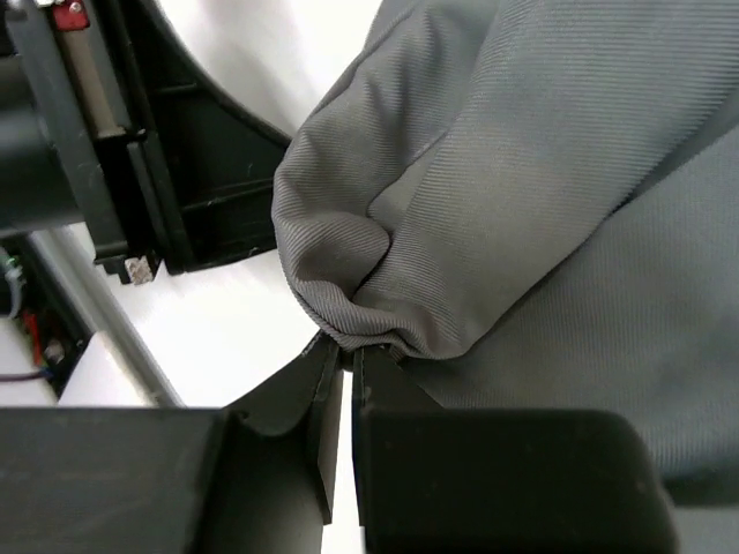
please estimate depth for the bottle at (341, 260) I'd need a view that shows the bottle, and this one doesn't.
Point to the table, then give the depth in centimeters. (232, 324), 27.7 cm
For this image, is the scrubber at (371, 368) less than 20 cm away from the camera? I can't see the scrubber here.
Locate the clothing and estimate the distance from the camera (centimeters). (554, 173), 14.6 cm
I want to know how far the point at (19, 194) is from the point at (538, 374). about 19.6 cm
